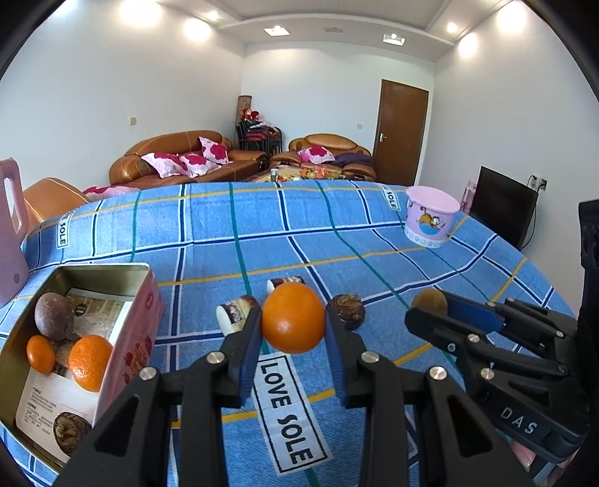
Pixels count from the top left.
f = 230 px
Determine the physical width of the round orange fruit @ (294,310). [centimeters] 3 centimeters
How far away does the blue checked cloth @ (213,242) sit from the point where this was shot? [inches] 12 inches
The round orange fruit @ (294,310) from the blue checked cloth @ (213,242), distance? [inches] 9 inches
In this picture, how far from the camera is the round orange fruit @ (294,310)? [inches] 4 inches
